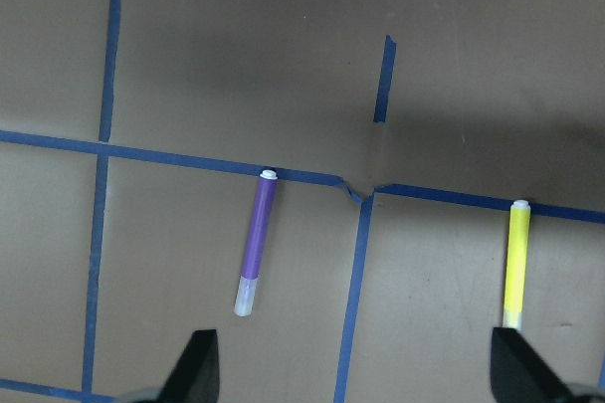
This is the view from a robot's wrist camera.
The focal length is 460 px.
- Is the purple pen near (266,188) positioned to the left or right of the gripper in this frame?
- left
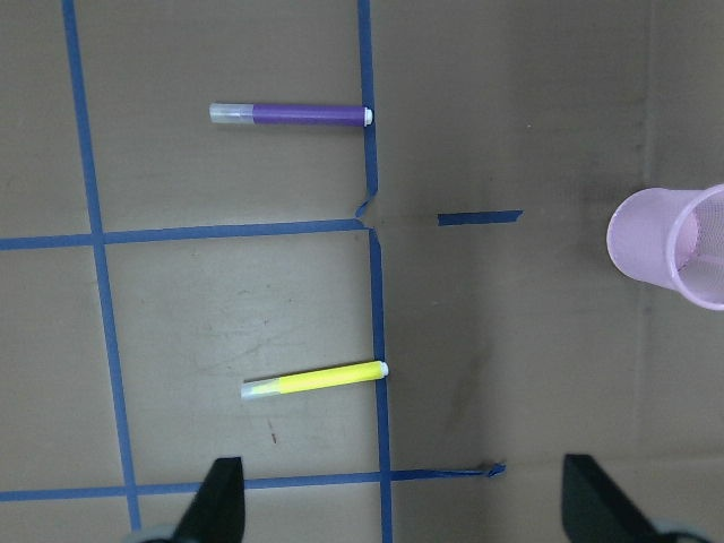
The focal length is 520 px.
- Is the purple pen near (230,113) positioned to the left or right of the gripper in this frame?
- left
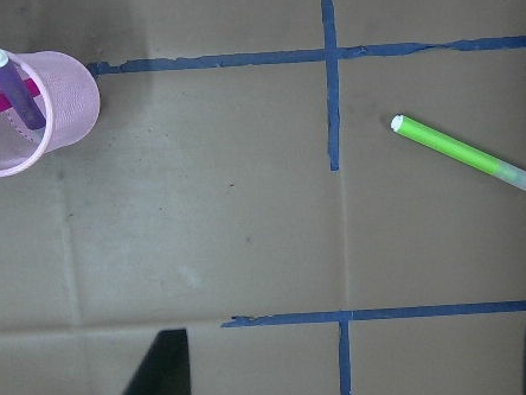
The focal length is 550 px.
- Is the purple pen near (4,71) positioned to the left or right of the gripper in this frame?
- left
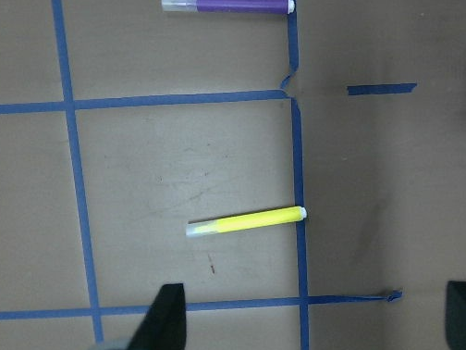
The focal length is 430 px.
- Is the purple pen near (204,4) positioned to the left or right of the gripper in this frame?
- left
